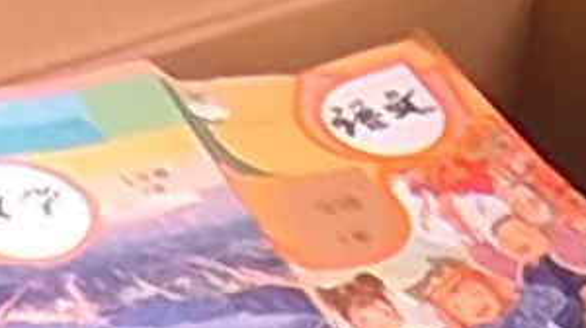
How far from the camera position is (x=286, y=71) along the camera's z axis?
2.745 feet

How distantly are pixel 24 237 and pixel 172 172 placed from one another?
0.09 metres

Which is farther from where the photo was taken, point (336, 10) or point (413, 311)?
point (336, 10)

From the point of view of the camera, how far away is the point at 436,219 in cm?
74.0

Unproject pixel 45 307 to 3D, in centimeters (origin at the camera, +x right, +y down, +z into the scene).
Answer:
(-10.5, 6.1, 60.4)

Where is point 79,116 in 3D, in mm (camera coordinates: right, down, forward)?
(-108, -24, 724)

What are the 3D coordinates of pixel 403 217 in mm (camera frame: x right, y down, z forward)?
(57, 28, 736)

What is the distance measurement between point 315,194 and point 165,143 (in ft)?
0.27

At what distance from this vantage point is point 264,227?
702 millimetres

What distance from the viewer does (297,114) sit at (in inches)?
31.34

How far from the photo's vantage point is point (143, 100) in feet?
2.44

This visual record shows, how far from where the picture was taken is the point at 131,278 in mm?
632

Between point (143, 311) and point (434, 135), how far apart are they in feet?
0.78

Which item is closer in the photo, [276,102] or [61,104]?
[61,104]

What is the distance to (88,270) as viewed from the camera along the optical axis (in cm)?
63.0

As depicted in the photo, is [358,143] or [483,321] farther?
[358,143]

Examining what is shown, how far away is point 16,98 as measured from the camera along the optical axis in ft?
2.36

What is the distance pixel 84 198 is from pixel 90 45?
132 millimetres

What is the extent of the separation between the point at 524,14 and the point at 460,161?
16.1 centimetres

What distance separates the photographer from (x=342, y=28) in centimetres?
84.0
